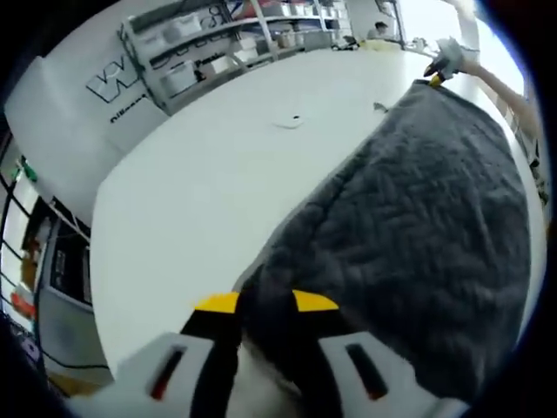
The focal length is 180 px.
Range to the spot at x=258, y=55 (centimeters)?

~176.4 cm

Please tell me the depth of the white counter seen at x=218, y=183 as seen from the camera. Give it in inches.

~9.5 in

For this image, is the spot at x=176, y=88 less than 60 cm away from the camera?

no

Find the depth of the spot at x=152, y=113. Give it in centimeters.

~106.6 cm

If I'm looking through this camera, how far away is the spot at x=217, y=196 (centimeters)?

~22.6 cm

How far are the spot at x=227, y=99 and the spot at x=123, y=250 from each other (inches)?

~19.8 in

